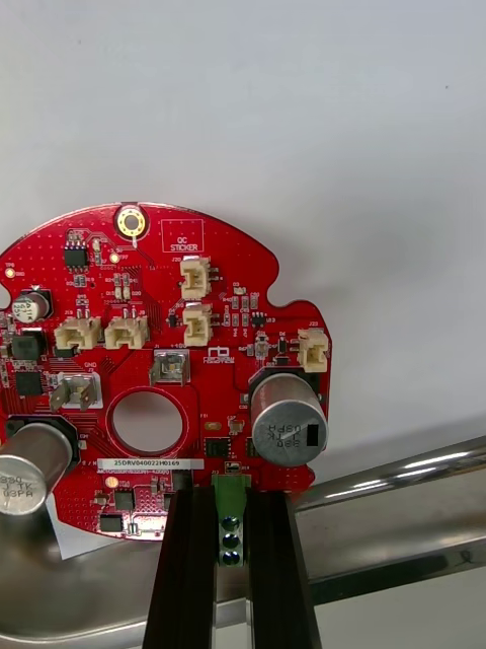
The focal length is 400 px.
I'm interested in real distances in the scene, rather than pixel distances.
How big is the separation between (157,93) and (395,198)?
7.2cm

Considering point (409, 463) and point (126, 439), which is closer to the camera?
point (126, 439)

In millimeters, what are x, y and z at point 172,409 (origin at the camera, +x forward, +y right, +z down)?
(102, -15, 24)

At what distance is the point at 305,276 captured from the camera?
0.392 feet

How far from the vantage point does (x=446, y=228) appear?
12.0cm

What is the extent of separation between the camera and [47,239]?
0.291 feet

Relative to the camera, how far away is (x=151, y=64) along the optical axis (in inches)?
3.86

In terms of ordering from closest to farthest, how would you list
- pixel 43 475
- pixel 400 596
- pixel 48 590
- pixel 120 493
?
pixel 43 475 < pixel 120 493 < pixel 48 590 < pixel 400 596

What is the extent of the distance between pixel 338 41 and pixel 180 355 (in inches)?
3.53

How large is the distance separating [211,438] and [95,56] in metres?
0.10

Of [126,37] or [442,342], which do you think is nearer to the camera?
[126,37]

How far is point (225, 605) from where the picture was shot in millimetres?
120

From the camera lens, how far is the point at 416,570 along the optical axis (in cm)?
12.4

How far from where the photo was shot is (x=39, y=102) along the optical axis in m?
0.10

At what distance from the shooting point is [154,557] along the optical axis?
5.34 inches

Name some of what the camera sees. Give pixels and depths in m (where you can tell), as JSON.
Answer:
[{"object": "round red circuit board", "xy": [153, 376], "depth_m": 0.096}, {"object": "green connector block", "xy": [231, 502]}]

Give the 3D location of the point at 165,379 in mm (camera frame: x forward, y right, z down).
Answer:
(98, -17, 16)

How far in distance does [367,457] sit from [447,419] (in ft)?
0.10
